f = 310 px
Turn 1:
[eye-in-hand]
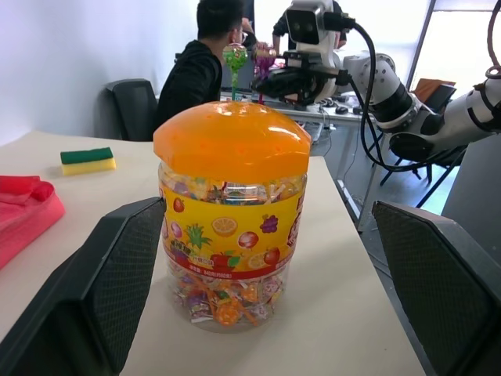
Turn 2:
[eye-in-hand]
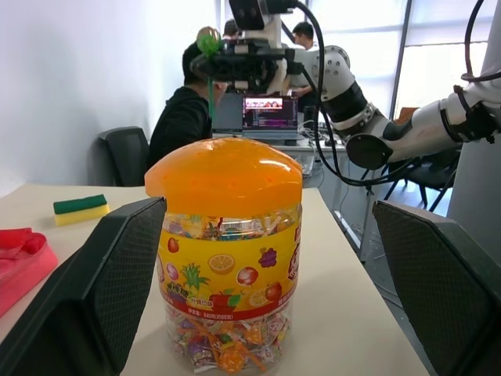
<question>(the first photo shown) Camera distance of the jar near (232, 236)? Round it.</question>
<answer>10 inches.</answer>
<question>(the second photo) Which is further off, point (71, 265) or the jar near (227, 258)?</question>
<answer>The jar near (227, 258).</answer>
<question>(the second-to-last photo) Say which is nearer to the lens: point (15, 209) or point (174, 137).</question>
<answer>Point (174, 137).</answer>
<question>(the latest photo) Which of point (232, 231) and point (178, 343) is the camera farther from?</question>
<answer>Point (178, 343).</answer>
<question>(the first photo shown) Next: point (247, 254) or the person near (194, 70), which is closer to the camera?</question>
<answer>Point (247, 254).</answer>
